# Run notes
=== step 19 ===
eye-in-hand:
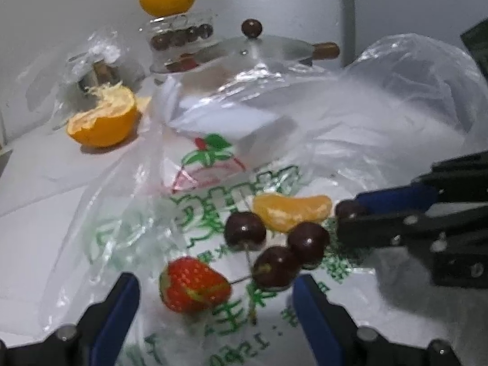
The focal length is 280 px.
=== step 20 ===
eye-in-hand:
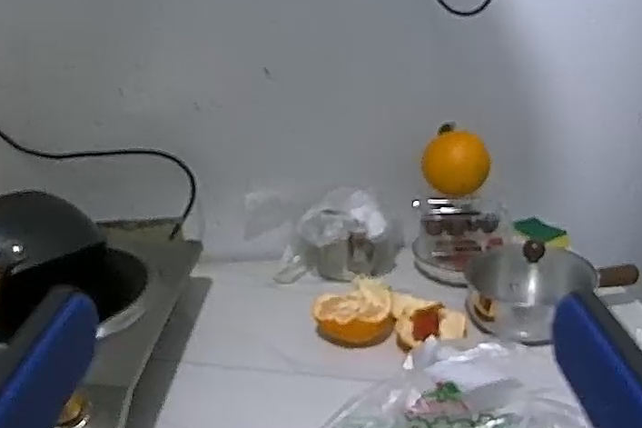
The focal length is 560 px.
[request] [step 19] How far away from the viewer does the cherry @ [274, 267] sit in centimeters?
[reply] 14.8 centimetres from the camera.
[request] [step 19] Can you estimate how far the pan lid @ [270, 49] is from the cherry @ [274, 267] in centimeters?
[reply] 31.2 centimetres or so.
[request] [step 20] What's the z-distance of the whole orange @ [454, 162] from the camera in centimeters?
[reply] It's 71.7 centimetres away.
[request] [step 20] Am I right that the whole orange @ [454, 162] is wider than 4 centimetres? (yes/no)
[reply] yes
